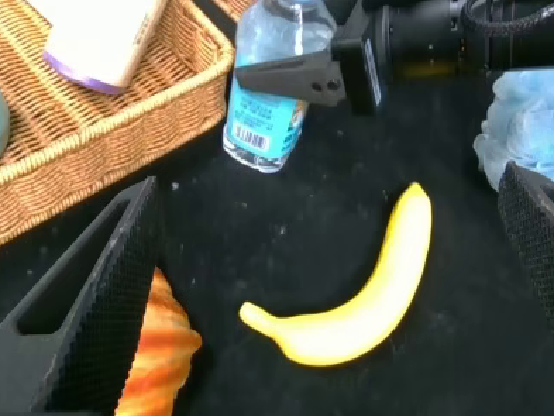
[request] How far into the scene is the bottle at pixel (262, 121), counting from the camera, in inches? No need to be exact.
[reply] 13 inches
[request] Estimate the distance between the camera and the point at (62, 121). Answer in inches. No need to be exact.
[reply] 15 inches
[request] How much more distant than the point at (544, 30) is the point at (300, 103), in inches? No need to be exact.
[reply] 4 inches
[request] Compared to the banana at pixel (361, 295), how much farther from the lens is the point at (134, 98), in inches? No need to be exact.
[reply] 3 inches
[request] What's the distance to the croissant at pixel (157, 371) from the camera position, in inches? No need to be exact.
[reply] 10 inches
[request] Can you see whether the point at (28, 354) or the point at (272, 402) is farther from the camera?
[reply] the point at (272, 402)
